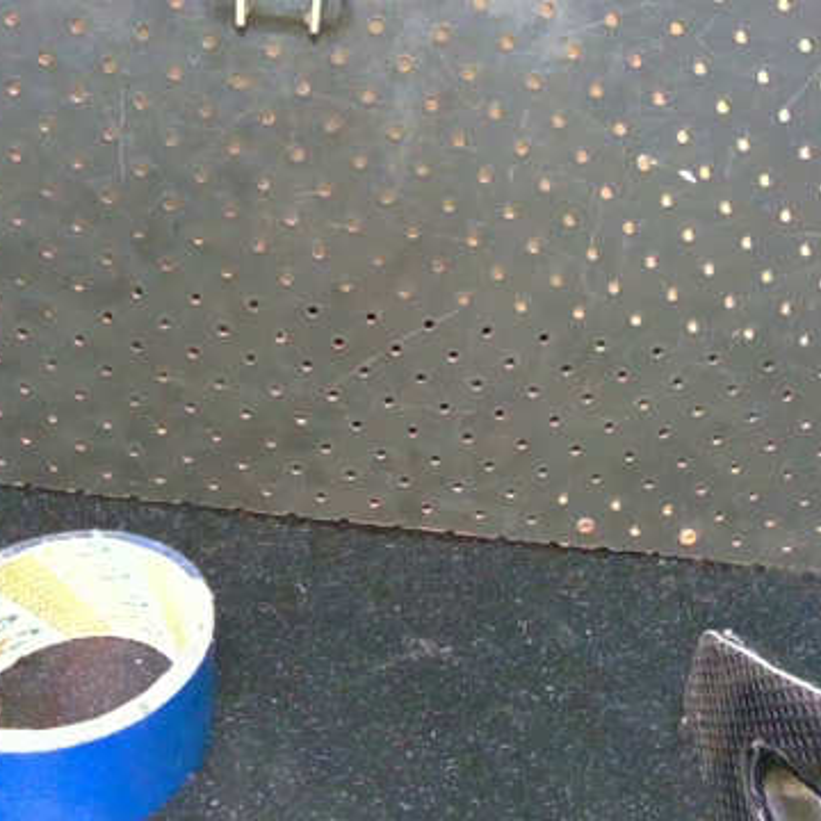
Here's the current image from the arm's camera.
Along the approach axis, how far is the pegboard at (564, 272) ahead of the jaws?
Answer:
approx. 0.247 meters
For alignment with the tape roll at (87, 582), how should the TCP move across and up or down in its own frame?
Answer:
0.096 meters to the left and 0.106 meters down
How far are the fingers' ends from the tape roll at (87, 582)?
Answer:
approx. 0.196 meters
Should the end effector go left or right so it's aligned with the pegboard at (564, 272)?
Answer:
right
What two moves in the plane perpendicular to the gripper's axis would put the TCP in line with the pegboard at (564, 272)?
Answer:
0.091 meters to the right and 0.025 meters down
